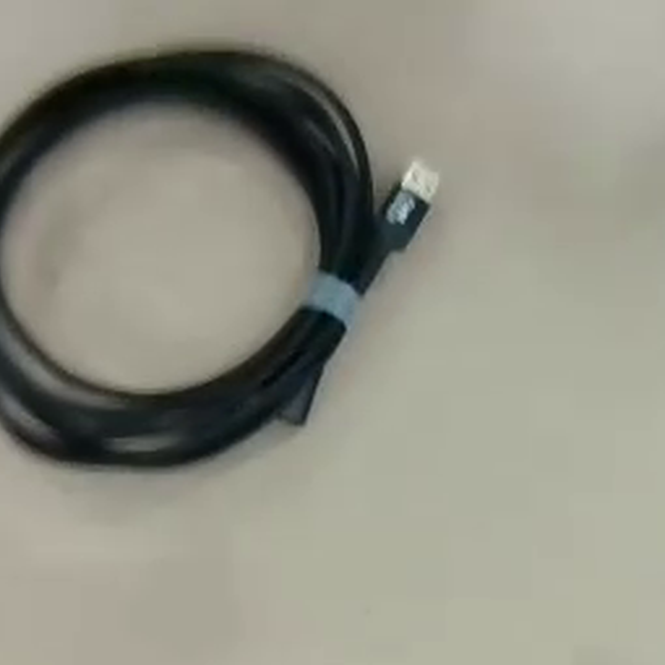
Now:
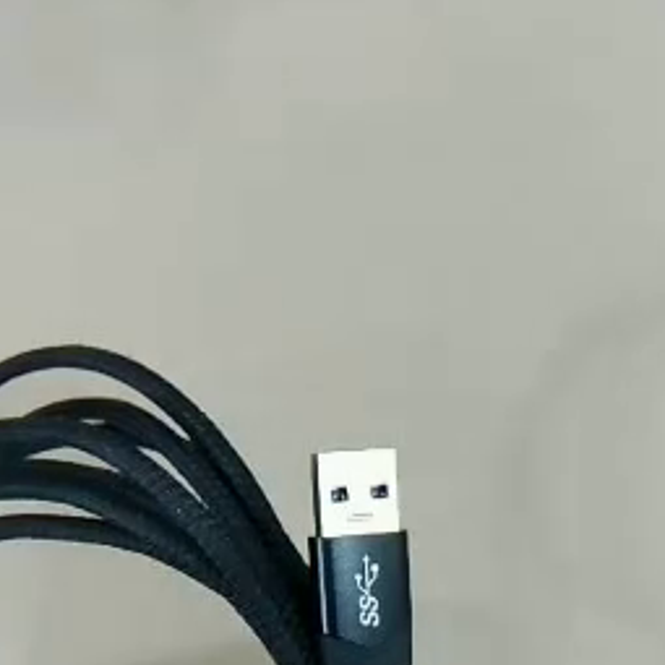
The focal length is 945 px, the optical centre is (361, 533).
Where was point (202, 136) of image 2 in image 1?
out of view
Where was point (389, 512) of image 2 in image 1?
moved
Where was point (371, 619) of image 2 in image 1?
moved
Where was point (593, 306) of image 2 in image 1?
out of view
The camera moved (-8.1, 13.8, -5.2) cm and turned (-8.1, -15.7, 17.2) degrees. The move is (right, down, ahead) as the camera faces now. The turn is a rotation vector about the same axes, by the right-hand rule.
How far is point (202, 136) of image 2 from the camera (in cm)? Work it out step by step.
Same point in image 1: out of view, so can't triangulate
Depth by eye: about 39.8 cm
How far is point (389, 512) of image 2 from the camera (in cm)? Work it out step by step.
Same point in image 1: it moved, so can't triangulate
Depth by eye: about 13.0 cm
